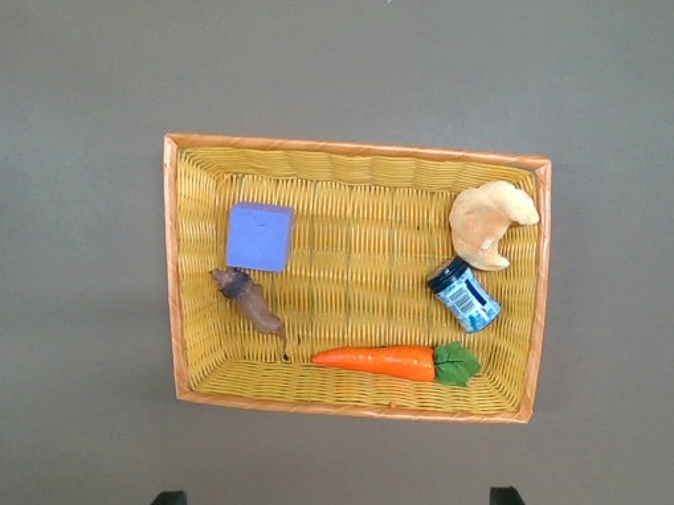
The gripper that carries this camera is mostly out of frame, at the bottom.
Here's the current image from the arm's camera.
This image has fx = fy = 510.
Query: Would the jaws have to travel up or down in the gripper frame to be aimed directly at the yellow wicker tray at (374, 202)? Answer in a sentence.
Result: In gripper coordinates, pointing straight at the yellow wicker tray at (374, 202) requires the gripper to move up.
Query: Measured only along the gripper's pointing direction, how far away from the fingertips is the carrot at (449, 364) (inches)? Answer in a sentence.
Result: The forward offset of the carrot at (449, 364) from the gripper's fingertips along the gripper's pointing direction is 16 in.
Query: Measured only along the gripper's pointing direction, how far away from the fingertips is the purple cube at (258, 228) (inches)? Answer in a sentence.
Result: The forward offset of the purple cube at (258, 228) from the gripper's fingertips along the gripper's pointing direction is 15 in.
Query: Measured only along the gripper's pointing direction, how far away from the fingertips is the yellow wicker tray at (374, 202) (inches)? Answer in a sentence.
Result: The forward offset of the yellow wicker tray at (374, 202) from the gripper's fingertips along the gripper's pointing direction is 17 in.
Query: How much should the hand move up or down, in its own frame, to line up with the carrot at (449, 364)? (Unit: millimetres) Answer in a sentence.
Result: For the arm to point straight at the carrot at (449, 364), its up/down shift in the end effector's frame is 50 mm down.
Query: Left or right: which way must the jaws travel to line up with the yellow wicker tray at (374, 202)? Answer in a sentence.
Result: The yellow wicker tray at (374, 202) is positioned to the gripper's right.
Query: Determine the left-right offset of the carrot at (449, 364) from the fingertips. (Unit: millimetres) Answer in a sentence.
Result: I need to move sideways to line up with the carrot at (449, 364), and the move is 99 mm to the right.
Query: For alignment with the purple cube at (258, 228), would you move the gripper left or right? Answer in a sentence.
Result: Relative to the end effector, the purple cube at (258, 228) falls on the left.
